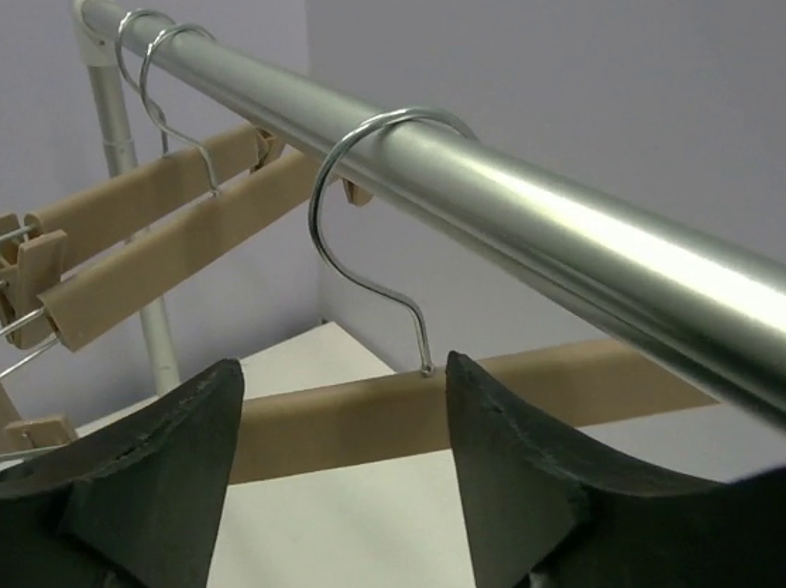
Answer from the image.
Laterally, the bar at [716, 310] lies away from the gripper tips by 52 millimetres right.
In the left-right direction, the metal hook at [402, 116] is displaced from the claw by 14 millimetres right.
